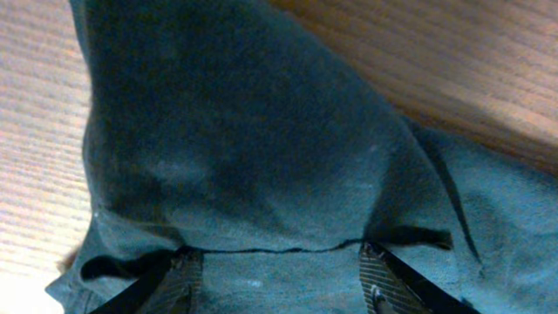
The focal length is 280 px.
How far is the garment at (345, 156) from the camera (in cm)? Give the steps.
True size ≈ 13.4 cm
Edges: (84, 156), (504, 156)
Size in pixels = 504 − 84 = 420 px
Depth = focal length × true size / size in pixels = 280 × 13.4 / 420 = 8.9 cm
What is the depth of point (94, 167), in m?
0.081
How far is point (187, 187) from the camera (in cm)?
8.3
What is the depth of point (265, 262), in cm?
10.1
